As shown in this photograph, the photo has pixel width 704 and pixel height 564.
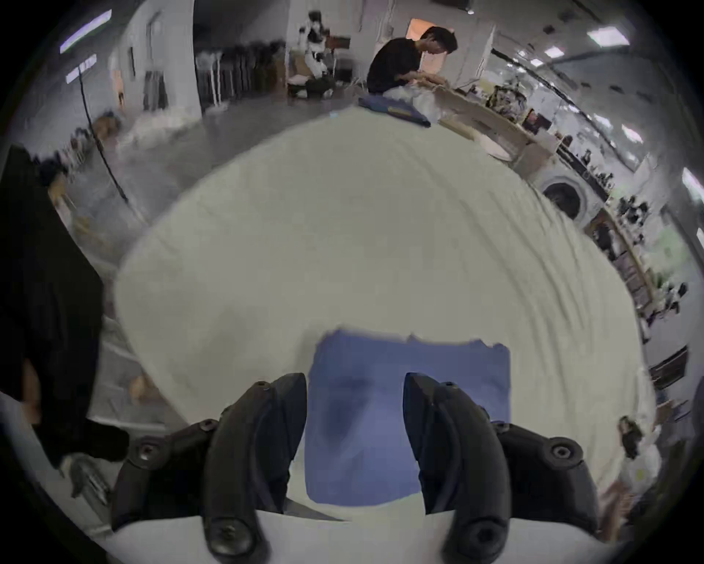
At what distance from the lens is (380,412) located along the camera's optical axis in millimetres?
183

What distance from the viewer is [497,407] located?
196 mm

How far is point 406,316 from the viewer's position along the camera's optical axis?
9.43 inches

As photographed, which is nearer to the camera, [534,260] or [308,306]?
[308,306]

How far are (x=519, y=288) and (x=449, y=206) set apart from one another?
19.7 cm

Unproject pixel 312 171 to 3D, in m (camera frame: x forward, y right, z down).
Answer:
(0.341, -0.073, -0.201)

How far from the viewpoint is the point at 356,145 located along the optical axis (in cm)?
41.3

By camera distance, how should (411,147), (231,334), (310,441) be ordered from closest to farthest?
(310,441), (231,334), (411,147)

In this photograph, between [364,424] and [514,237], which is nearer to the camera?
[364,424]

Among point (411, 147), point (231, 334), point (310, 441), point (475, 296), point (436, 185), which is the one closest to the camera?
point (310, 441)

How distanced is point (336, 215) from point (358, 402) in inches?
9.71

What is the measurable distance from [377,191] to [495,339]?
0.298m

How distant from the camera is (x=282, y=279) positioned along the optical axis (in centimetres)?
24.1

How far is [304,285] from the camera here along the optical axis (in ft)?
0.790

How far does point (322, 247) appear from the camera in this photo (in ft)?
0.879

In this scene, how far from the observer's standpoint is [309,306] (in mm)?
230

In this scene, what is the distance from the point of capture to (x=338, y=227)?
0.286 m

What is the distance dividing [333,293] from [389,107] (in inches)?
29.06

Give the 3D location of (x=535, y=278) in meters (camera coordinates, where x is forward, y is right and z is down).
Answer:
(0.307, 0.361, -0.009)

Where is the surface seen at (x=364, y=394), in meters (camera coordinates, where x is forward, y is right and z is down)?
(0.191, 0.012, 0.112)

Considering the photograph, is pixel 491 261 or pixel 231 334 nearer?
pixel 231 334

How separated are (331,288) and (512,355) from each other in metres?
0.274

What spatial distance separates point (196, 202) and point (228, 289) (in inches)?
7.96
